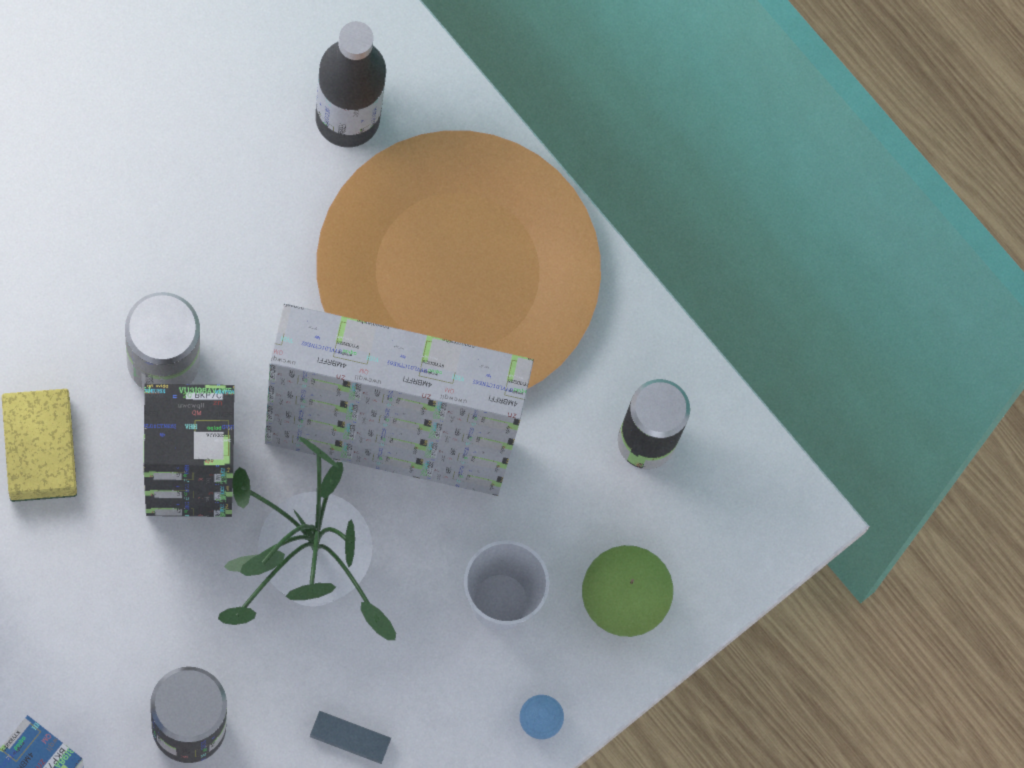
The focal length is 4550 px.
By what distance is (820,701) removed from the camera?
4.744 metres

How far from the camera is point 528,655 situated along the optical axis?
4.076 meters

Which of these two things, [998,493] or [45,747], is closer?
[45,747]

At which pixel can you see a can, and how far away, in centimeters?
(188,714), 392.0 centimeters

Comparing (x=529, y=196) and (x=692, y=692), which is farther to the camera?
(x=692, y=692)

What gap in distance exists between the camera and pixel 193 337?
4001 mm

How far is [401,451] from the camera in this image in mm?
4022

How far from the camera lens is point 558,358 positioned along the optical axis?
4125 millimetres

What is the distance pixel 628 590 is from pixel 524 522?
0.138 m

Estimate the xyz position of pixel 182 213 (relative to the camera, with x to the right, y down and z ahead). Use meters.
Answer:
(-0.301, -0.156, 4.154)

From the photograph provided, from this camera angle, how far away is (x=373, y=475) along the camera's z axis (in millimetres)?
4107

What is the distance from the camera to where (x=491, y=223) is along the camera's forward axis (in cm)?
416.7

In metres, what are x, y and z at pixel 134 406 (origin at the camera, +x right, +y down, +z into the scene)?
(-0.341, 0.020, 4.107)

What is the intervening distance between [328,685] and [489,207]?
1.534ft

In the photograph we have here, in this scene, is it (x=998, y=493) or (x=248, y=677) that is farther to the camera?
(x=998, y=493)

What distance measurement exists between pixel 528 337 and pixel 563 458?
115 mm

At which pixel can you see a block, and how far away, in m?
(350,737), 4.034 m

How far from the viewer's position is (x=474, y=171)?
417.1cm

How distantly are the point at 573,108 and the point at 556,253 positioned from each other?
0.314 metres
